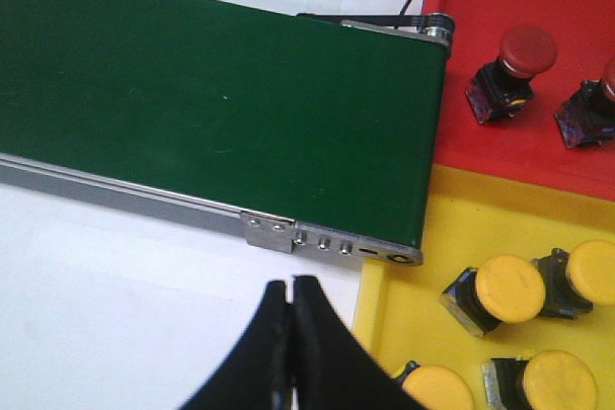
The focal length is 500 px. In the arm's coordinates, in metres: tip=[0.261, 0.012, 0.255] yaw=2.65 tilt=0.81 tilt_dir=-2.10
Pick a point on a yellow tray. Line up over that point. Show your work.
Yellow tray: at (412, 306)
Where the gripper would land: (289, 386)
Error right in the picture ≈ 0.087 m
Error up in the picture ≈ 0.050 m
Picture right, in the arm's axes = (cos(yaw), sin(yaw)) = (cos(2.65), sin(2.65)) = (-0.882, 0.472)
Picture up, in the arm's axes = (-sin(yaw), cos(yaw)) = (-0.472, -0.882)
Move = error right × picture right + error up × picture up = 0.087 × (-0.882, 0.472) + 0.050 × (-0.472, -0.882) = (-0.100, -0.003) m
New position = tip + move = (0.261, 0.012) + (-0.100, -0.003) = (0.161, 0.009) m
Distance to move = √((-0.100)² + (-0.003)²) = 0.100 m
Lined up already (within 0.02 m)? 0.100 ≥ 0.02, so no
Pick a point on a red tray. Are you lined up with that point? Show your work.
Red tray: at (493, 163)
Where the gripper would land: (289, 386)
Error right in the picture ≈ 0.148 m
Error up in the picture ≈ 0.141 m
Picture right, in the arm's axes = (cos(yaw), sin(yaw)) = (cos(2.65), sin(2.65)) = (-0.882, 0.472)
Picture up, in the arm's axes = (-sin(yaw), cos(yaw)) = (-0.472, -0.882)
Move = error right × picture right + error up × picture up = 0.148 × (-0.882, 0.472) + 0.141 × (-0.472, -0.882) = (-0.197, -0.055) m
New position = tip + move = (0.261, 0.012) + (-0.197, -0.055) = (0.064, -0.043) m
Distance to move = √((-0.197)² + (-0.055)²) = 0.205 m
Lined up (within 0.02 m)? 0.205 ≥ 0.02, so no
